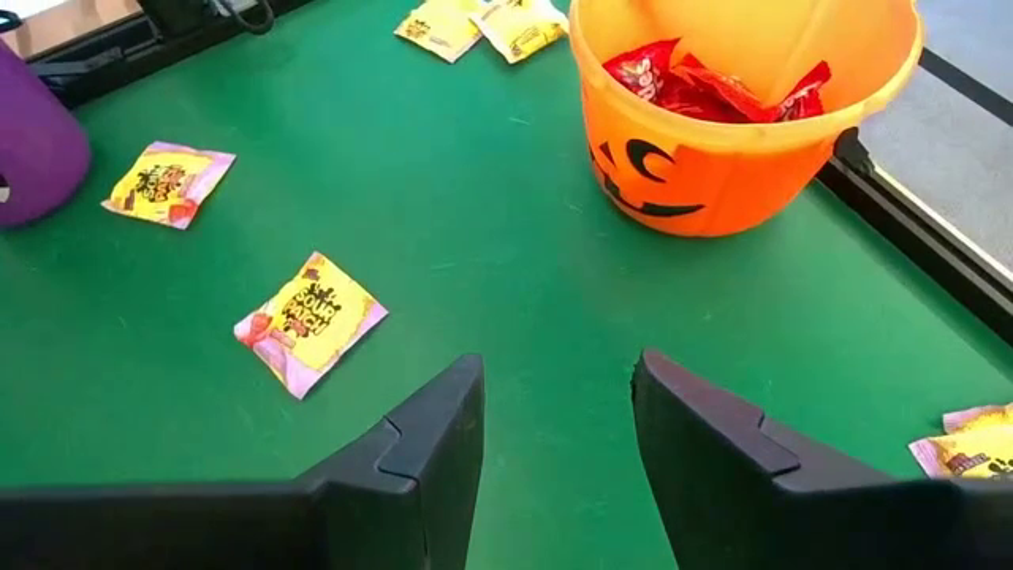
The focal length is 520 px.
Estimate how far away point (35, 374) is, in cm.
36.5
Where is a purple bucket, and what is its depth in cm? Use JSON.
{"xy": [43, 141], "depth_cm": 39.2}
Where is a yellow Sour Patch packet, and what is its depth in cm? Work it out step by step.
Pixel: (437, 26)
Endpoints: (394, 31), (480, 31)
Size in pixels = 480 − 394 = 86 px
Physical size ≈ 8.4 cm
Distance from the camera = focal length × physical size / size in pixels = 520 × 8.4 / 86 = 50.8 cm
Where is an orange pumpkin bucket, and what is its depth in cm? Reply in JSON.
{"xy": [701, 176], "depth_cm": 28.0}
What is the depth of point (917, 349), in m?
0.319
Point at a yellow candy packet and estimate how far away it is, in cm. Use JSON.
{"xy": [523, 24], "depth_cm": 47.1}
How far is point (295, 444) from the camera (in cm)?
32.7
